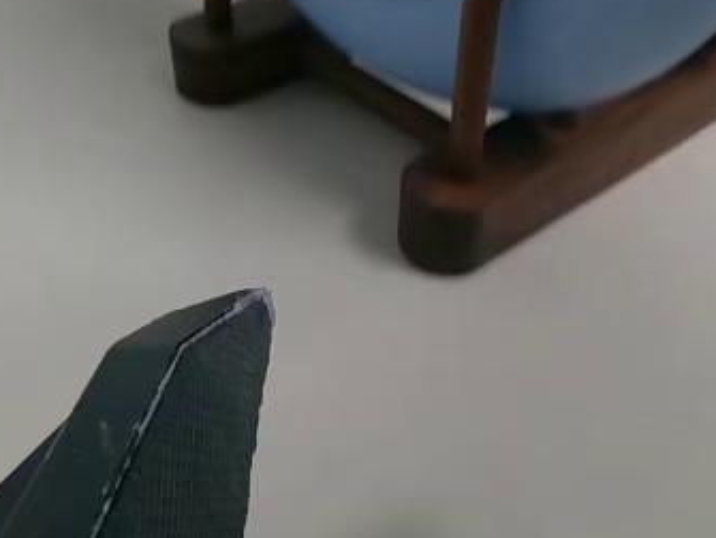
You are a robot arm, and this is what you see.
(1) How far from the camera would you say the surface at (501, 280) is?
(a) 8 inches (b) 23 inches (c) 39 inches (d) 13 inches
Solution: (a)
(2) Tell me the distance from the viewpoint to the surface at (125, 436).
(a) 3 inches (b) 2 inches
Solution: (a)
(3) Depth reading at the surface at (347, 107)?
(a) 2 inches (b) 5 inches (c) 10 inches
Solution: (c)
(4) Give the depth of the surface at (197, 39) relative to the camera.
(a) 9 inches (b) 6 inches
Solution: (a)
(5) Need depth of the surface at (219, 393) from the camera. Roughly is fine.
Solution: 3 inches
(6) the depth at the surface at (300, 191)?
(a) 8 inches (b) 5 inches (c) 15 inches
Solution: (a)
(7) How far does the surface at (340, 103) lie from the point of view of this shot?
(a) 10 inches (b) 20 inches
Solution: (a)
